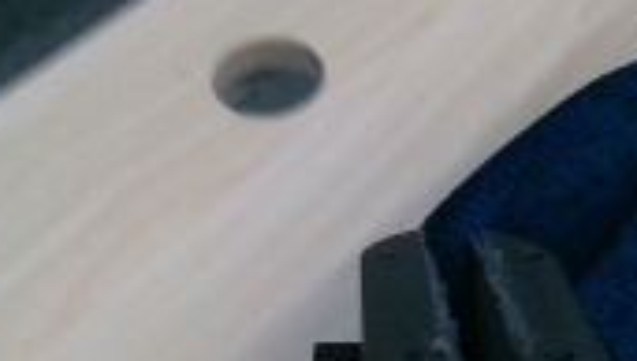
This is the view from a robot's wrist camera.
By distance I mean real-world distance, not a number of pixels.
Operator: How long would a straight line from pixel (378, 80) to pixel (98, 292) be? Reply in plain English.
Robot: Taking depth into account, pixel (378, 80) and pixel (98, 292) are 15.0 cm apart.
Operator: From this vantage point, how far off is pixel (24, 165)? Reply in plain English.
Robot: In this image, the depth of pixel (24, 165) is roughly 34.8 cm.
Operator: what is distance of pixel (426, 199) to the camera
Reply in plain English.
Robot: Seen from the camera, pixel (426, 199) lies at a depth of 31.9 cm.
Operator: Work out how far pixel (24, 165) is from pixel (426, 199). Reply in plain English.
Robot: Between pixel (24, 165) and pixel (426, 199), the distance is 16.8 cm.
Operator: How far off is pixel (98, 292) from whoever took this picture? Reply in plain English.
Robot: The distance between the lens and pixel (98, 292) is 30.5 cm.
